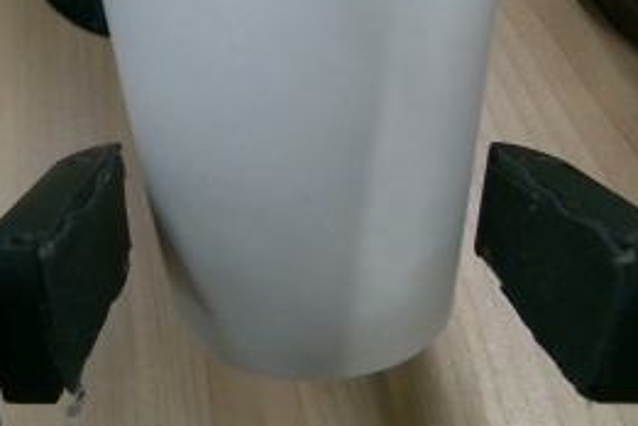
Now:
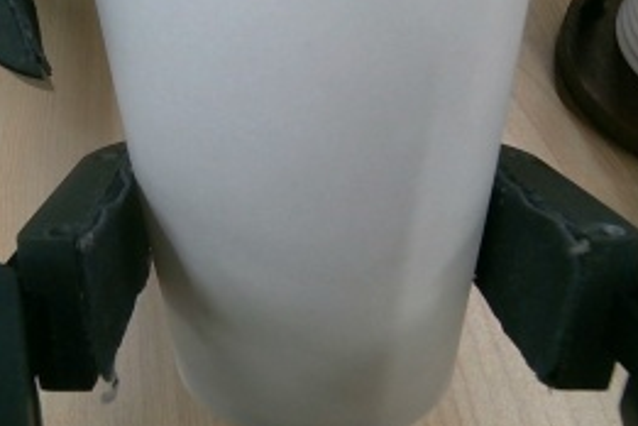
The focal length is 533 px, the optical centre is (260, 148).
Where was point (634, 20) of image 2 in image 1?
out of view
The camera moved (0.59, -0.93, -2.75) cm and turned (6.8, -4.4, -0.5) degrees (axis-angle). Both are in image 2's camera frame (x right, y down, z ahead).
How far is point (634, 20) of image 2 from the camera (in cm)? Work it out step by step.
Same point in image 1: out of view, so can't triangulate
Depth ≈ 18.0 cm
